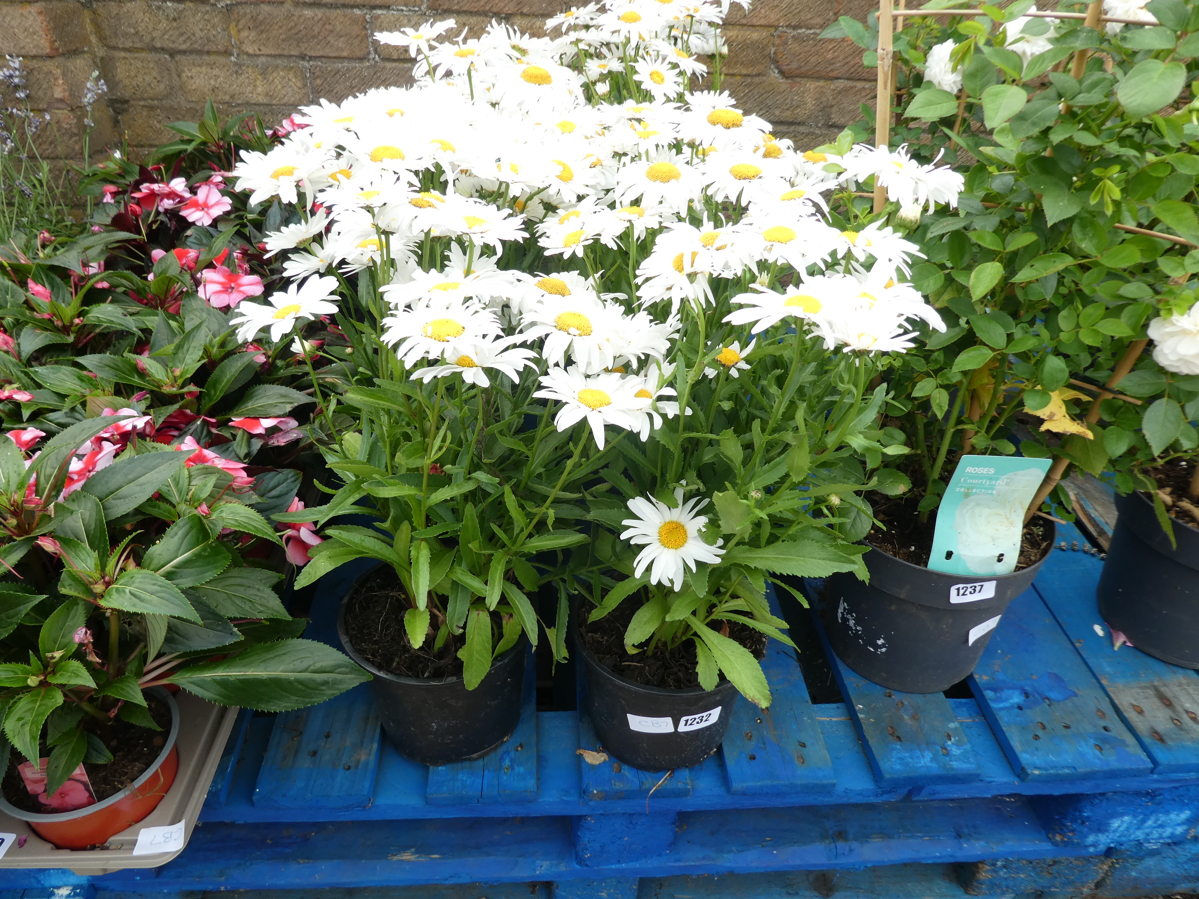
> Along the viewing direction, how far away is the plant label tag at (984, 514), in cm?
Its depth is about 85.9 cm.
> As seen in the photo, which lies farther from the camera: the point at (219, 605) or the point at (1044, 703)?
The point at (1044, 703) is more distant.
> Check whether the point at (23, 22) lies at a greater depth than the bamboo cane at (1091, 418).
yes
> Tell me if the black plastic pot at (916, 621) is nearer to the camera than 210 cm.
yes
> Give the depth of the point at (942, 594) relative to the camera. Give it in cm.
I'd say 86.6 cm.
